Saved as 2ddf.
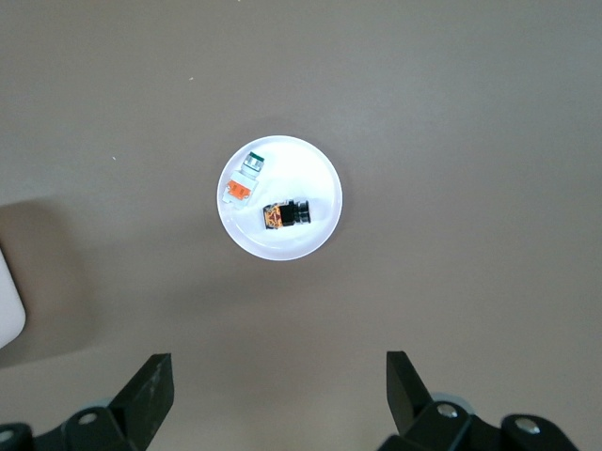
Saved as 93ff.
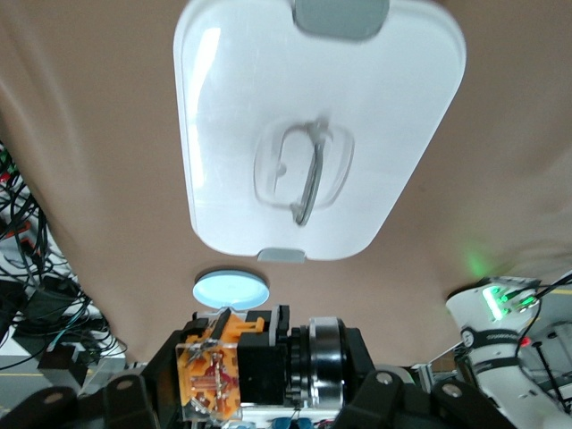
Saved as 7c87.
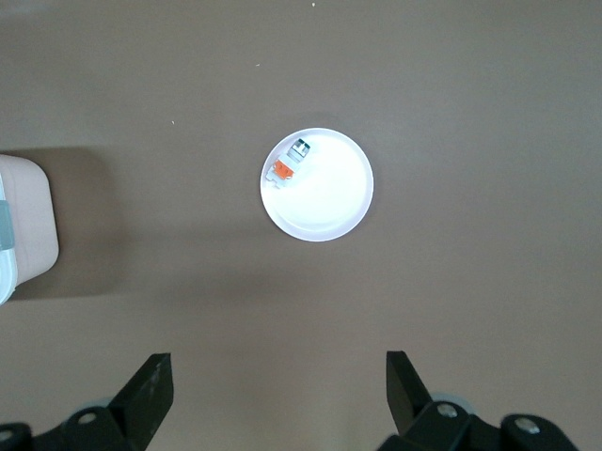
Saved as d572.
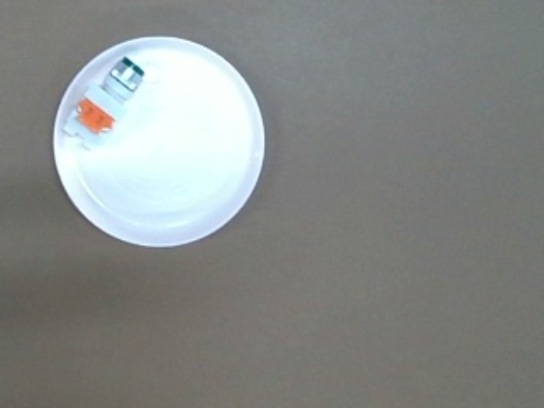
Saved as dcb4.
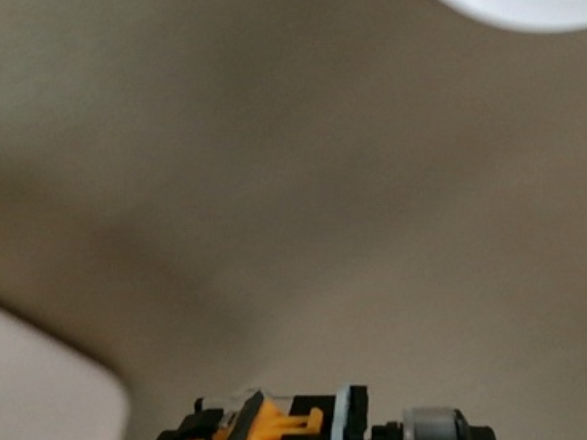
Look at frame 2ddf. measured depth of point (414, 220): 55.1 centimetres
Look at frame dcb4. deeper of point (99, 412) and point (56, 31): Point (99, 412)
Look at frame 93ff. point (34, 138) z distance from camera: 50.1 centimetres
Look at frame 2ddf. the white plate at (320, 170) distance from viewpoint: 53.5 centimetres
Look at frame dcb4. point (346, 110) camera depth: 33.9 centimetres
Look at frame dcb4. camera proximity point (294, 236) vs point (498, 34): Point (498, 34)
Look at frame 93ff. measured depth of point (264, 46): 25.9 centimetres
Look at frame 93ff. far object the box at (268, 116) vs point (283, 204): Point (283, 204)
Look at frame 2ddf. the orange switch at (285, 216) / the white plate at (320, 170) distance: 8.5 centimetres
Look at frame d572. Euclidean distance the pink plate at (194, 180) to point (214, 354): 16.7 centimetres
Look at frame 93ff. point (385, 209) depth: 41.5 centimetres
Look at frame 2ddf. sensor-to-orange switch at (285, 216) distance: 52.8 centimetres
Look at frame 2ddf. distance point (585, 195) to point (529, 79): 19.4 centimetres
